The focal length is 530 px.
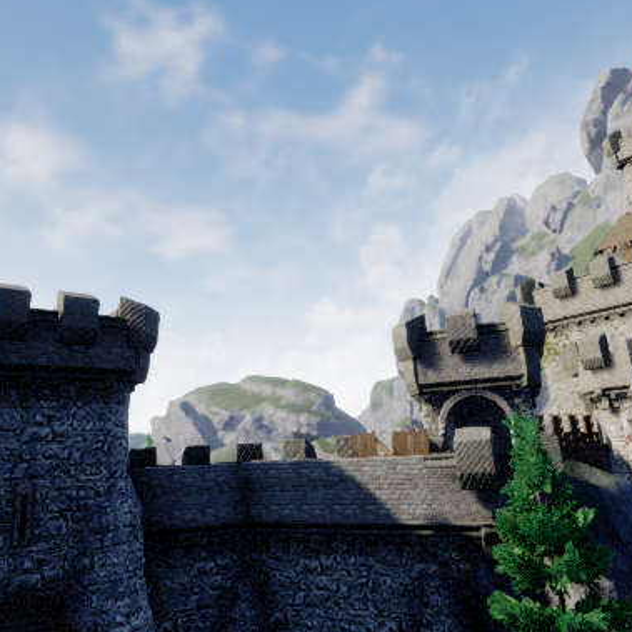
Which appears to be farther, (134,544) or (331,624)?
(331,624)

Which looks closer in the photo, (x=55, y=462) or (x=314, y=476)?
(x=55, y=462)

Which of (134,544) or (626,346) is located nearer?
(134,544)

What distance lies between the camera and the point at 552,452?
22040 millimetres

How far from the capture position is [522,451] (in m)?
16.6

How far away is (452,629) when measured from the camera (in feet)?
66.4

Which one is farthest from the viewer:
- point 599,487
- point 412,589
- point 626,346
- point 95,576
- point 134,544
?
point 626,346

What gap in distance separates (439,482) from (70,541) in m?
14.1

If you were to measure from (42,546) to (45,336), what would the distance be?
7467 millimetres

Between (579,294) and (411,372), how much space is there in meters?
21.1

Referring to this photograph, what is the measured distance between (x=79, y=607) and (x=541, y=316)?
2251 cm

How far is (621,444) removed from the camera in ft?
114

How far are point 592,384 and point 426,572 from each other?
2104 centimetres

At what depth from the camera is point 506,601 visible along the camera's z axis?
16.4 metres

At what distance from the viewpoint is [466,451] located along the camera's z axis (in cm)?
2090

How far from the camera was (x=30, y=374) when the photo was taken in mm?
18946

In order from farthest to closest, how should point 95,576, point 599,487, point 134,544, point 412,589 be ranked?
point 599,487 → point 412,589 → point 134,544 → point 95,576

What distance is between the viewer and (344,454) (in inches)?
1086

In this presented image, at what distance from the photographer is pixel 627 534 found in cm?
2212

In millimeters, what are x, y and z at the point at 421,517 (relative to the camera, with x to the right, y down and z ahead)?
(4032, 7925, 21579)

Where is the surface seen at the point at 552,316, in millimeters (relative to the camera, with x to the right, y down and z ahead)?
(18146, -36, 42851)

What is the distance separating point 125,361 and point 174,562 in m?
9.17

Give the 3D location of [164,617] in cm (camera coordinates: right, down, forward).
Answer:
(-646, 1267, 2235)
